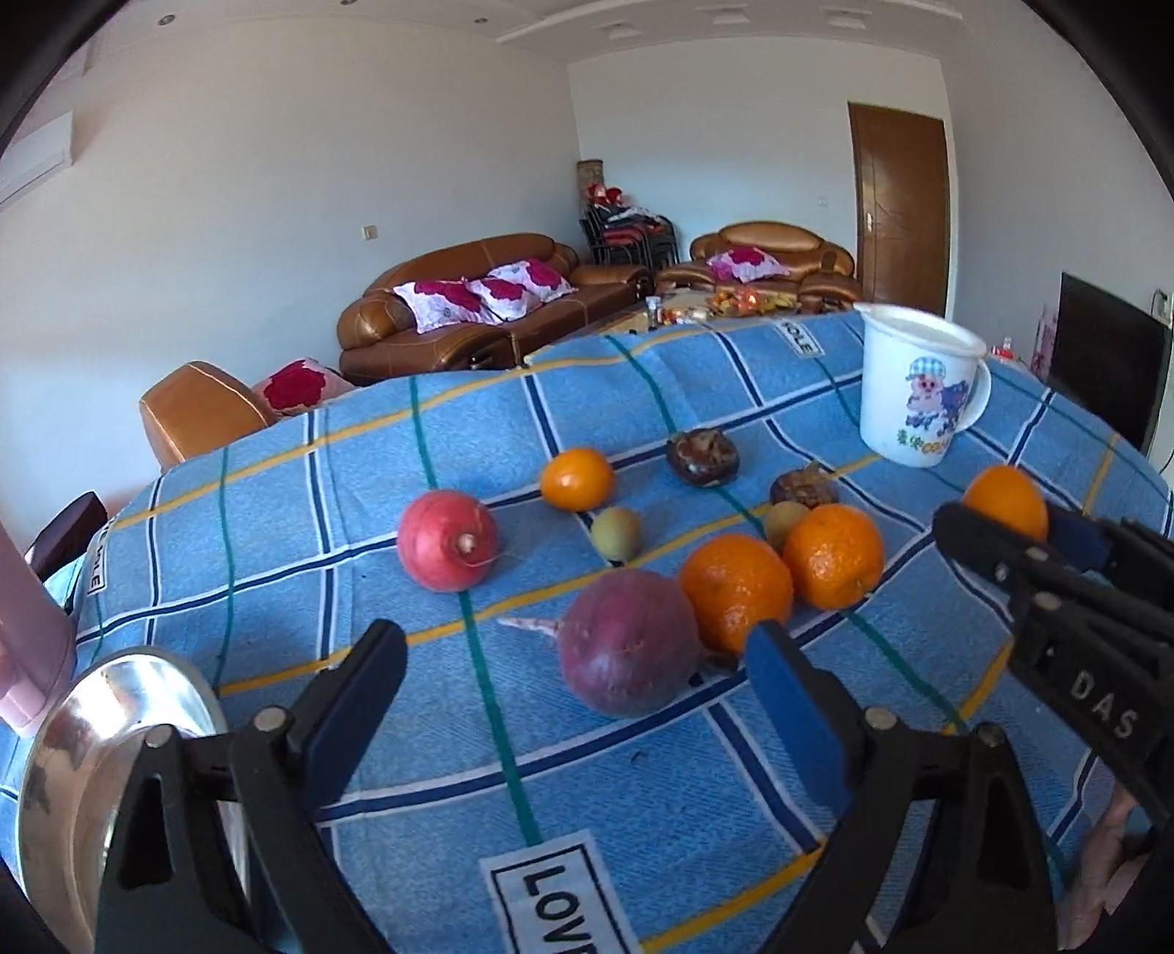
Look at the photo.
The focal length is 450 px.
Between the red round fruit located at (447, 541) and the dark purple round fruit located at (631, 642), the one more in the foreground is the dark purple round fruit.
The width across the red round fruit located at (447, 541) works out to 5 centimetres.
